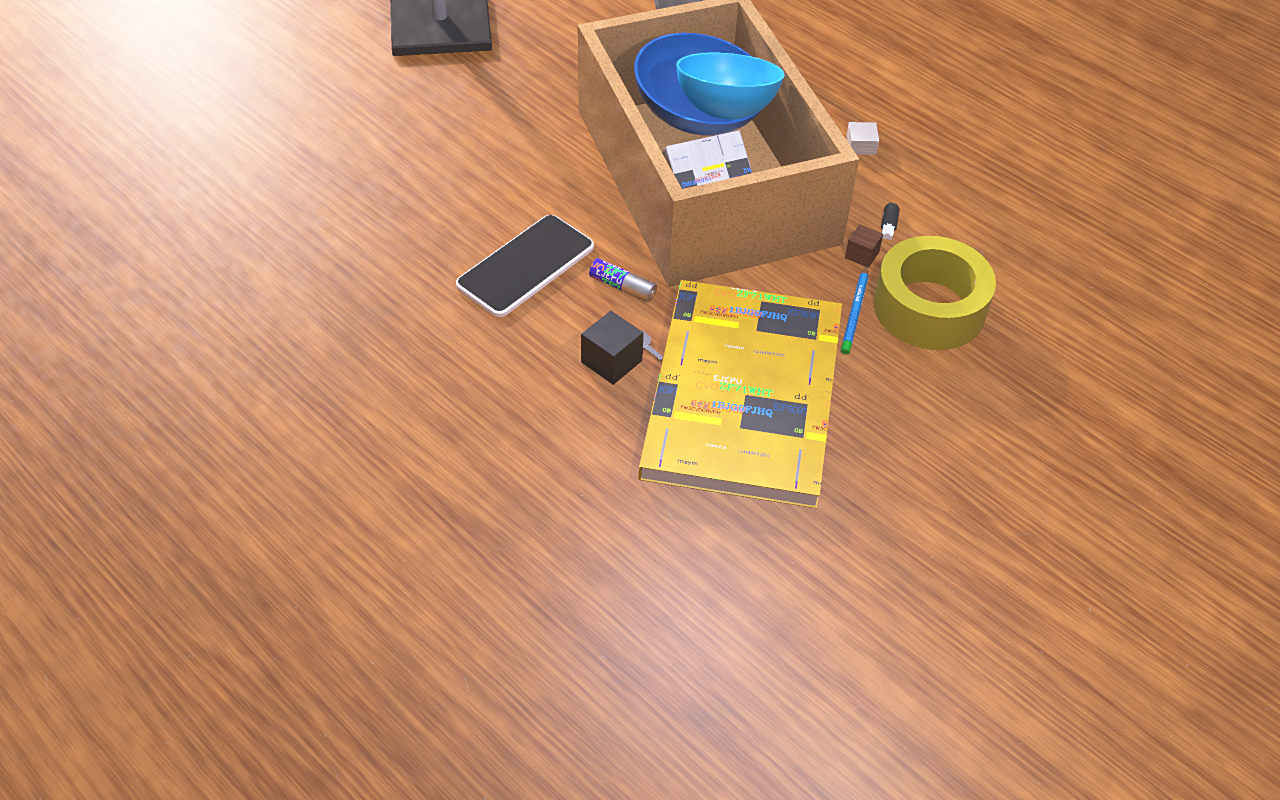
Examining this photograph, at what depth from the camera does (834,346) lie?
135.3 cm

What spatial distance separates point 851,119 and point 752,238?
28.4cm

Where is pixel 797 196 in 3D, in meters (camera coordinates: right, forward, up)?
(0.160, 1.391, 0.206)

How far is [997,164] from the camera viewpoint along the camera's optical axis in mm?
1563

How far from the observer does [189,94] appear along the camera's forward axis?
160.5cm

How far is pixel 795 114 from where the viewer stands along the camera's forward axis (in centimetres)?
147.2

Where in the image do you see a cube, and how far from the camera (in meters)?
(612,347), 1.315 meters

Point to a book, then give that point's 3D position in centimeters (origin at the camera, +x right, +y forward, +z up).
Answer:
(744,394), at (10.0, 131.1, 0.5)

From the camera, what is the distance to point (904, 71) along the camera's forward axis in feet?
5.47

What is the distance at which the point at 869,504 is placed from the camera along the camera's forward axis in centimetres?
125.9

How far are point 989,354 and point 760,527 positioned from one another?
1.060 feet

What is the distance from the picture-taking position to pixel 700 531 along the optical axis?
1.24 m

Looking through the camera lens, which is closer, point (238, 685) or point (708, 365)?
point (238, 685)

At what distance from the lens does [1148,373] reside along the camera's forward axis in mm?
1369

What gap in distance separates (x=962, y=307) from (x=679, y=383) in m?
0.29

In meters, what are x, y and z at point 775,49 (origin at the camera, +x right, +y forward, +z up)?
(0.147, 1.492, 0.381)

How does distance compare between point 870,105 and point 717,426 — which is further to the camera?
point 870,105

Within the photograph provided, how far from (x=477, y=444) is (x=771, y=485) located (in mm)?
279
